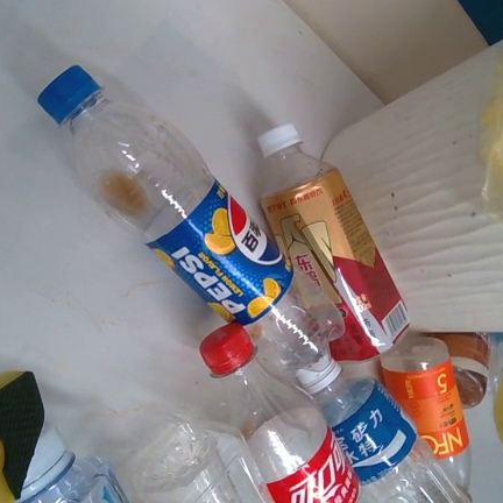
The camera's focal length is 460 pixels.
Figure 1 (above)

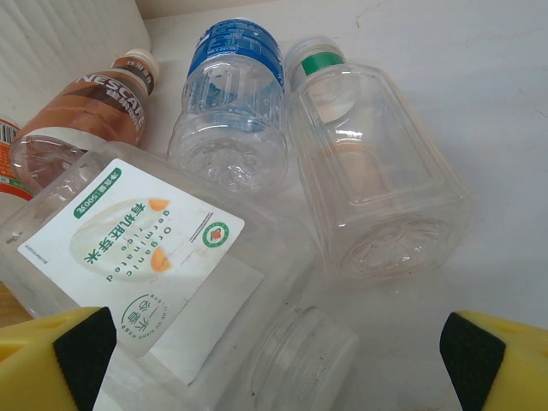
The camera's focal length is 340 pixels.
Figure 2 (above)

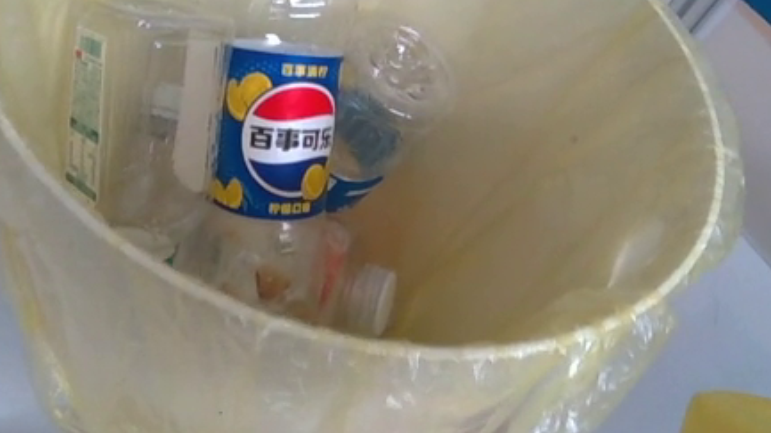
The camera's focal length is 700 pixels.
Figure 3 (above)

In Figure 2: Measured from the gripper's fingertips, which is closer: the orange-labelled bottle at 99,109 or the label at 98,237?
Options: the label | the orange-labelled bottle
the label

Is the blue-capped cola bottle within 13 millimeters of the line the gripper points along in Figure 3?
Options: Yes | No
No

